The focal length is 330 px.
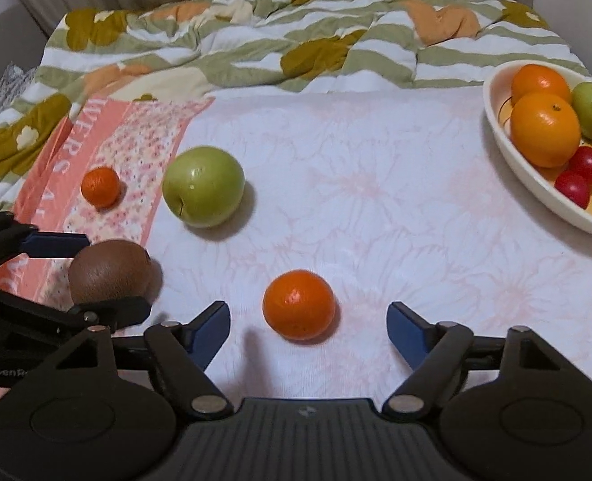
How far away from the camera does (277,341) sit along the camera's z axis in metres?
0.18

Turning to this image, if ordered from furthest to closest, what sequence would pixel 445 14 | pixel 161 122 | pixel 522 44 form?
1. pixel 445 14
2. pixel 522 44
3. pixel 161 122

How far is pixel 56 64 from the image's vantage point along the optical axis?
74.0 cm

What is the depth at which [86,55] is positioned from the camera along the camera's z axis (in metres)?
0.75

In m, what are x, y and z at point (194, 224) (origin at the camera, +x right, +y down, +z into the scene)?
(-0.066, -0.010, 0.212)

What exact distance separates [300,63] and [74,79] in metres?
0.69

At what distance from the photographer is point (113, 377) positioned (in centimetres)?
6.2

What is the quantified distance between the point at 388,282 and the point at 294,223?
0.238 ft

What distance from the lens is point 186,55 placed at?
730 millimetres

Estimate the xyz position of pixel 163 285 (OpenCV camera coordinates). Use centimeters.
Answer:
(-9.0, 3.1, 21.3)

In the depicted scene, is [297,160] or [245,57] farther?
[245,57]

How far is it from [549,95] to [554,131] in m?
0.03

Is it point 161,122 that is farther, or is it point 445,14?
point 445,14

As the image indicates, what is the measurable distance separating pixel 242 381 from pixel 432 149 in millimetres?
207

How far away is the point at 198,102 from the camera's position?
35.7cm

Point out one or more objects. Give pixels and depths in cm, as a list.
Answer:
- bowl (526, 176): 17.7 cm
- small orange (299, 304): 16.1 cm

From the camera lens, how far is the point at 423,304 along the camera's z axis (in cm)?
17.9

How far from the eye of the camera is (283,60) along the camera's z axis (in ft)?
2.04
